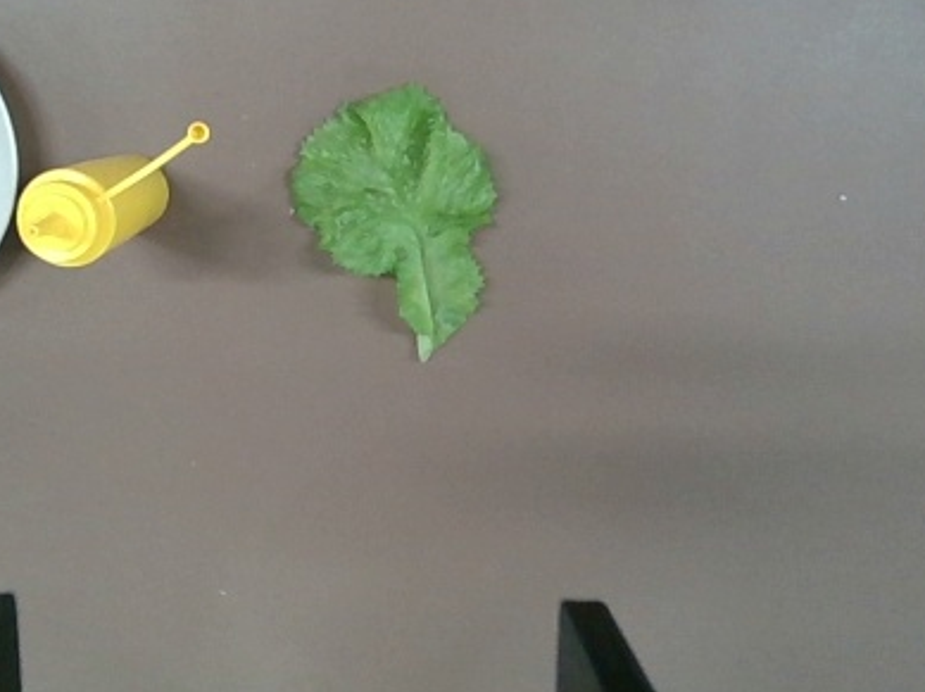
> Measured only along the gripper's pointing direction, how far away from the fingertips is the green lettuce leaf? Report lengths in cm. Answer in JSON.
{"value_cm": 41.5}
> Figure out whether the green lettuce leaf lies left or right of the hand. Answer in JSON.
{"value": "right"}
